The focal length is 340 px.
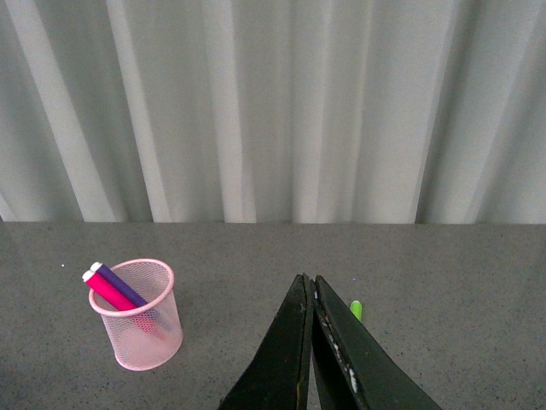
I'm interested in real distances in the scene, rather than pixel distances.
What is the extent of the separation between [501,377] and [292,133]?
0.459m

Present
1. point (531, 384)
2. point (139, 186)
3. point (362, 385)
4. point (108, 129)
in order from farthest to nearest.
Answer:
point (139, 186), point (108, 129), point (531, 384), point (362, 385)

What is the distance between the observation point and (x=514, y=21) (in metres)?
0.481

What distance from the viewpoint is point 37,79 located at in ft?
1.779

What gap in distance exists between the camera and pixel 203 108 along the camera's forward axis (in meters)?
0.614

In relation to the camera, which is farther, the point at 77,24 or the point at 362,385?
the point at 77,24

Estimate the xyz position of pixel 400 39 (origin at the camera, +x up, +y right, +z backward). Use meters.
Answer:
(0.258, 0.194, -0.513)

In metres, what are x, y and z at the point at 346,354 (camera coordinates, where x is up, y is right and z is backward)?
(-0.029, 0.015, -0.067)

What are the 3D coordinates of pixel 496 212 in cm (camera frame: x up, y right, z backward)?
(-0.6, 45.6, -68.6)

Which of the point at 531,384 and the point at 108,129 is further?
the point at 108,129

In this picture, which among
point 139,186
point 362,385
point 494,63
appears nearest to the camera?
point 362,385

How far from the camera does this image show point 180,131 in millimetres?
608

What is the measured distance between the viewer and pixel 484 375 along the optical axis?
377mm

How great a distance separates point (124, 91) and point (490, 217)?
0.746 meters

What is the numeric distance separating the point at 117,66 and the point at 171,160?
0.579 feet

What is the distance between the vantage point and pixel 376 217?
2.225 ft

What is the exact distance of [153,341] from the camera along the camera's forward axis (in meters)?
0.373

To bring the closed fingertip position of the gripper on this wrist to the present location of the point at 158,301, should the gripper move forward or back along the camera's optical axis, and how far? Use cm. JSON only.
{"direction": "forward", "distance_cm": 25.0}

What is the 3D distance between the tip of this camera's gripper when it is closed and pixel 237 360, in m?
0.345

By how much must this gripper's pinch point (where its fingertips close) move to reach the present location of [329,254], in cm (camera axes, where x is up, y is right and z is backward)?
(-5.5, 8.8, -47.6)

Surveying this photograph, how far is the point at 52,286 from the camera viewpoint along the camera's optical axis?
520 mm

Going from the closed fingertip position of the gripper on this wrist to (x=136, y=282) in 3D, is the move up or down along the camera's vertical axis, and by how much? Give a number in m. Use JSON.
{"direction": "down", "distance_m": 0.067}

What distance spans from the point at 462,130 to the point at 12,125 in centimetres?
79.0

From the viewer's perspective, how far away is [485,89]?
537 millimetres

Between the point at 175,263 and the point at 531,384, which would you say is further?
the point at 175,263

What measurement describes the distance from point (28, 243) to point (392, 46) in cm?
71.7

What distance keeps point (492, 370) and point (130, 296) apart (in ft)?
1.369
